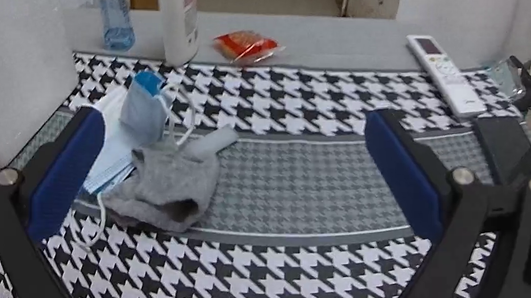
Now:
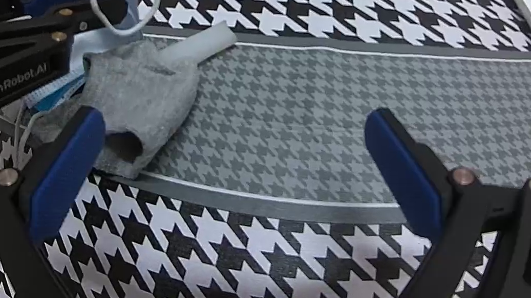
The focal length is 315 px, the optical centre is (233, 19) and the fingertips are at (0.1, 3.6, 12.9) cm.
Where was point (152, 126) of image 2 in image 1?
[202, 196]
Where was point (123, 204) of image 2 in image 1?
[177, 249]
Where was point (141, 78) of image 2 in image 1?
[184, 165]
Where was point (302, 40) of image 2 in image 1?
[283, 136]
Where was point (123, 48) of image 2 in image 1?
[159, 144]
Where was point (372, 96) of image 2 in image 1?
[334, 171]
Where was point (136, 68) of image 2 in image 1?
[178, 159]
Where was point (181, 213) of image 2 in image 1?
[220, 250]
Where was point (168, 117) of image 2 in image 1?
[209, 190]
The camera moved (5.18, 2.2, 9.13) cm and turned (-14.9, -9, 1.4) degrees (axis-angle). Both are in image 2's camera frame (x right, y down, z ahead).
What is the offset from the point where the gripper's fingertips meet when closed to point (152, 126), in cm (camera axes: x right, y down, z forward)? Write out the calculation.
Match in image 1: (202, 196)
Lens distortion: noticeable, but triangulation still works here
Without the rotation = (202, 196) rotated by (14.9, 9, -1.4) degrees = (255, 100)
Shift in x = 255 - 152 = 103 px
Pixels from centre = 255 - 233 = 22 px
Depth = (focal length * move right - pixels from centre * move ahead) / shift = (315 * 5.18 - 22 * 9.13) / 103 = (1631.7 - 200.86) / 103 = 1430.84 / 103 = 13.9 cm
Right of the camera ~ -3.9 cm
Down from the camera ~ 5.1 cm
Offset = (right, down, depth) - fingertips = (-3.9, 5.1, 13.9) - (0.1, 3.6, 12.9) = (-4.0, 1.5, 1.0) cm
Would the fingertips close on that exact spot? maybe
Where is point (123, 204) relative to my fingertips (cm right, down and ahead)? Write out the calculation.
Match in image 1: (177, 249)
Lens distortion: noticeable, but triangulation still works here
Without the rotation = (177, 249) rotated by (14.9, 9, -1.4) degrees = (235, 140)
Shift in x = 235 - 123 = 112 px
Pixels from centre = 235 - 233 = 2 px
Depth = (focal length * move right - pixels from centre * move ahead) / shift = (315 * 5.18 - 2 * 9.13) / 112 = (1631.7 - 18.26) / 112 = 1613.44 / 112 = 14.4 cm
Right of the camera ~ -6.1 cm
Down from the camera ~ 10.2 cm
Offset = (right, down, depth) - fingertips = (-6.1, 10.2, 14.4) - (0.1, 3.6, 12.9) = (-6.2, 6.6, 1.5) cm
Would the fingertips close on that exact spot? no
